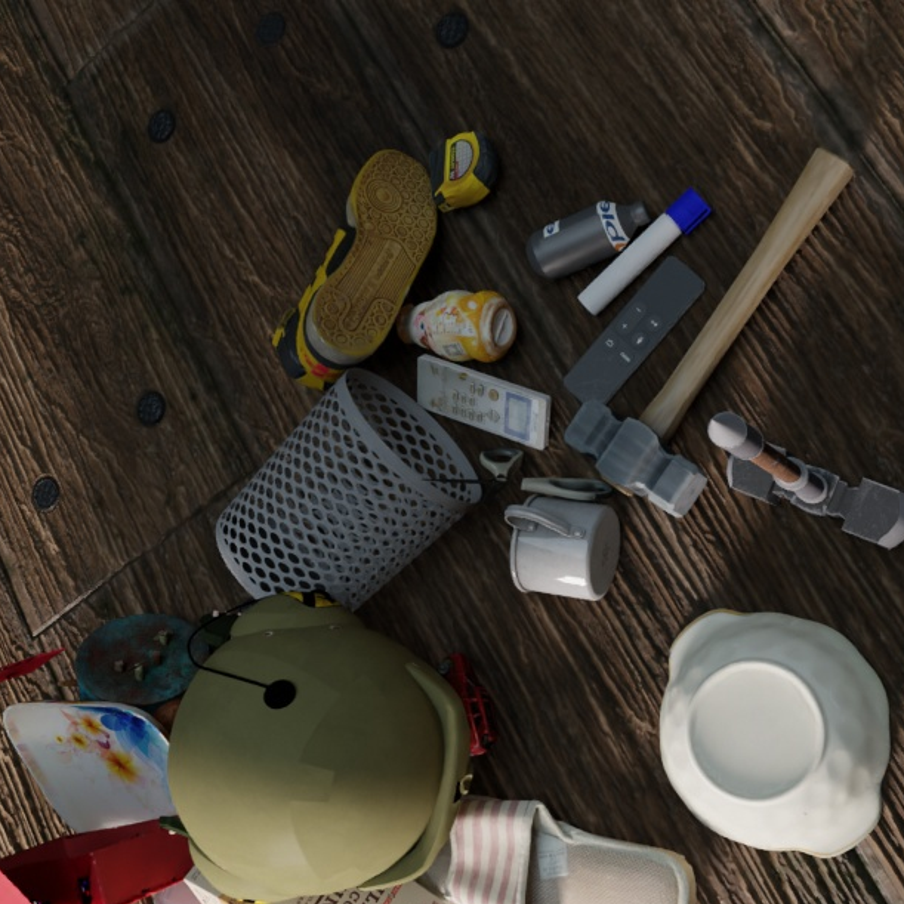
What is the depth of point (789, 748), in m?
1.034
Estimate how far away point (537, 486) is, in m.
1.121
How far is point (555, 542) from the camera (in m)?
1.083
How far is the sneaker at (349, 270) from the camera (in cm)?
124.4
